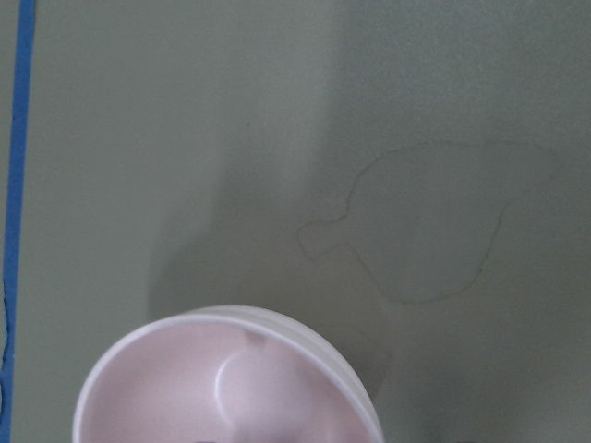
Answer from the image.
Along the viewing direction, how far away is the surface at (407, 120) (millimeters)? Roughly is fine.

Approximately 175 mm

How far is the surface at (53, 236) from me, looking through this camera (millimeters)? Roughly is fine.

Approximately 223 mm

I need the actual distance from the surface at (53, 236) to the surface at (495, 319), not the on-screen one. I need it in millimeters. Roughly is fine.

Approximately 218 mm

